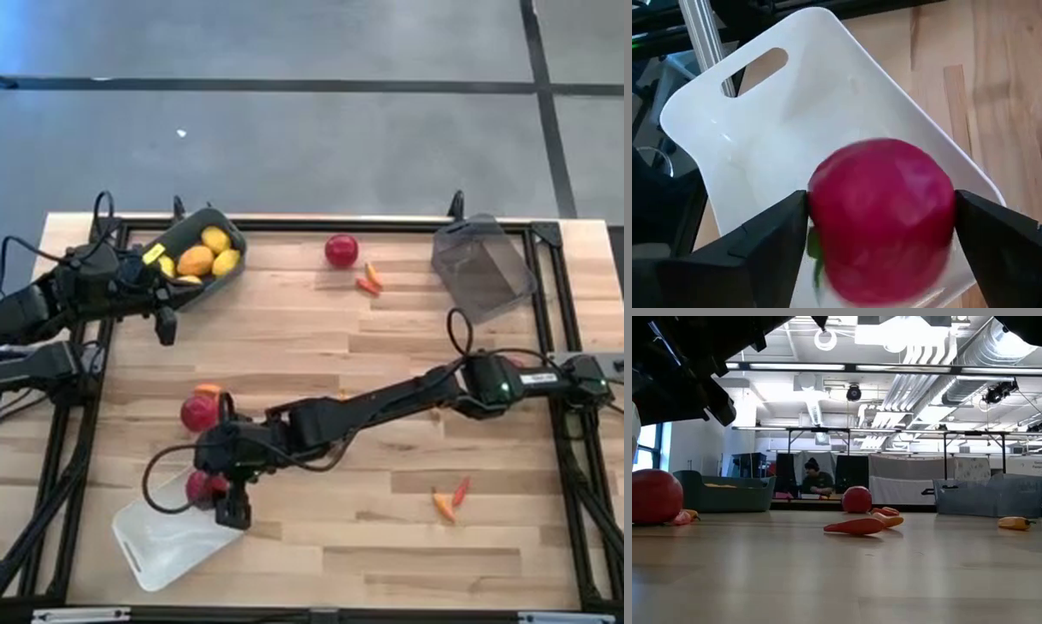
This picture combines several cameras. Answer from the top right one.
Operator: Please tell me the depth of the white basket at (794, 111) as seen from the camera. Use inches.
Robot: about 9.6 inches
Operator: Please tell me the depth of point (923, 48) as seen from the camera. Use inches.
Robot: about 9.9 inches
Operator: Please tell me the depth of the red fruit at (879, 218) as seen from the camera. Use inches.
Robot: about 3.4 inches
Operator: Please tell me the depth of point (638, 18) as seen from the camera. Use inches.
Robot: about 15.2 inches
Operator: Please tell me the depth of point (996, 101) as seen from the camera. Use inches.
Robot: about 8.1 inches
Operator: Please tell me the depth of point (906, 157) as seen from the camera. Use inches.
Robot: about 3.7 inches
